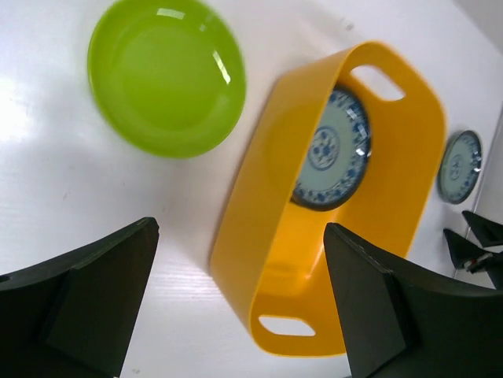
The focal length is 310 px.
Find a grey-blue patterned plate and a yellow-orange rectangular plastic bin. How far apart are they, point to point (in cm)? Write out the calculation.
Grey-blue patterned plate: at (334, 167), depth ≈ 38.5 cm
Yellow-orange rectangular plastic bin: at (285, 244), depth ≈ 41.9 cm
Gap across the image ≈ 11.7 cm
Depth gap = 41.9 - 38.5 = 3.4 cm
Straight-line distance = √(gap across the image² + depth gap²) = √(11.7² + 3.4²) = 12.2 cm
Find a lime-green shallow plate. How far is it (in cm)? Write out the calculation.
Position in the image: (167, 70)
Edge pixels: (89, 78), (244, 78)
Size in pixels = 244 - 89 = 155 px
True size ≈ 14.8 cm
Depth = focal length × true size / size in pixels = 310 × 14.8 / 155 = 29.6 cm
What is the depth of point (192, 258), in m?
0.352
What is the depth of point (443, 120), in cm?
36.5
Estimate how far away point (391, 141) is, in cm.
42.0
